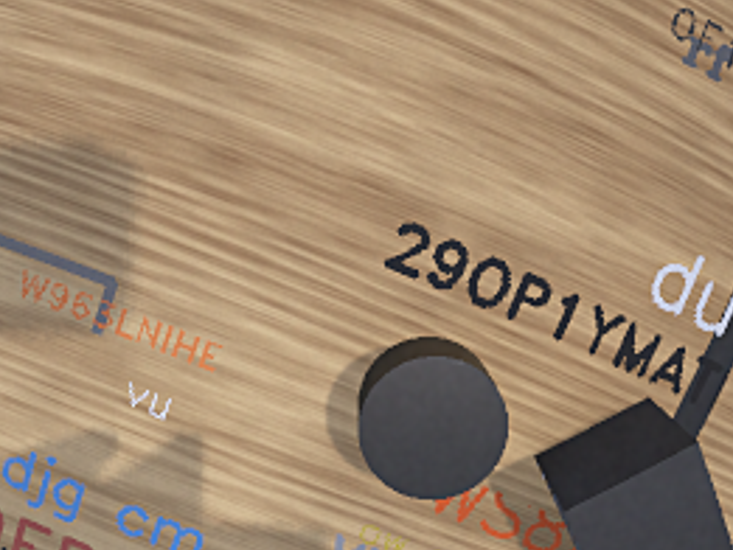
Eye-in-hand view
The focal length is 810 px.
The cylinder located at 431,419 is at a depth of 7.3 inches.
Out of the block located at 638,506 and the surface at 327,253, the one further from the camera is the surface at 327,253.
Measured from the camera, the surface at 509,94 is 7.7 inches away.
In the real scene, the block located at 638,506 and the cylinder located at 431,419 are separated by 2.1 inches, point to point.
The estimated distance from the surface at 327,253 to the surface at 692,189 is 3.8 inches.
